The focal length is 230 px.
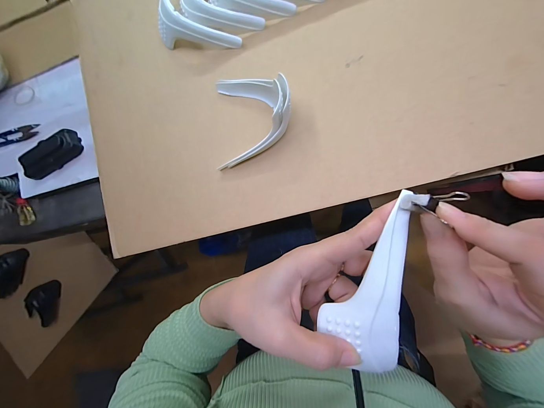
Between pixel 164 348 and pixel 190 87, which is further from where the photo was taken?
pixel 190 87

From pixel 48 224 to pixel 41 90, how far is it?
25.7cm

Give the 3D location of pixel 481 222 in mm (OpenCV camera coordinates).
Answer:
(111, 10, 122)

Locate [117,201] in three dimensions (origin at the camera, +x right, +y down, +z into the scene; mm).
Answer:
(-197, -3, 292)

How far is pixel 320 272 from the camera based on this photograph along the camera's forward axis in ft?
0.514

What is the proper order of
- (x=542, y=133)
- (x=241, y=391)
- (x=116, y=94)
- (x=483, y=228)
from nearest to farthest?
(x=483, y=228) → (x=241, y=391) → (x=542, y=133) → (x=116, y=94)

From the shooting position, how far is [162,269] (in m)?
1.217

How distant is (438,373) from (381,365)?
68.7 cm

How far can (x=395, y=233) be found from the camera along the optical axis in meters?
0.149

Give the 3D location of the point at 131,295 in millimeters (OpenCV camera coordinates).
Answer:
(-771, 505, 1262)

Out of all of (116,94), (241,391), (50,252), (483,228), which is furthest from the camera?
(50,252)

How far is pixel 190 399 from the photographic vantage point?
210 mm

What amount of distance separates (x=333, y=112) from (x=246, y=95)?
10.4cm

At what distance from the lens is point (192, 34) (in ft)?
0.886

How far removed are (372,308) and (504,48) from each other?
0.990 ft

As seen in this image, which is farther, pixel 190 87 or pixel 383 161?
pixel 190 87

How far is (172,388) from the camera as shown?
0.216 m

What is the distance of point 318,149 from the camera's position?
0.261m

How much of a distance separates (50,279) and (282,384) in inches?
35.74

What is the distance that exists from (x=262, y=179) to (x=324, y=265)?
14.1 centimetres

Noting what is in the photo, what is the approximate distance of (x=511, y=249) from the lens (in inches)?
4.41

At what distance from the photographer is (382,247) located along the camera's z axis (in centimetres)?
15.0
